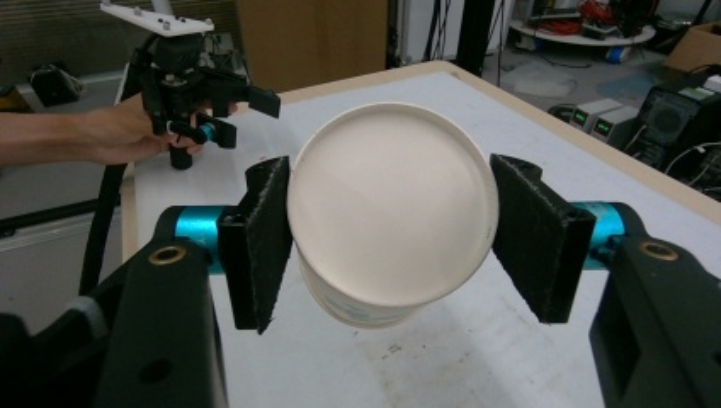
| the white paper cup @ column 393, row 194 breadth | 5 cm |
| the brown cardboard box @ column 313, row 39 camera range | 177 cm |
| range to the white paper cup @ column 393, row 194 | 10 cm |
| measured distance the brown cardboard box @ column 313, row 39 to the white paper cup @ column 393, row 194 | 186 cm |
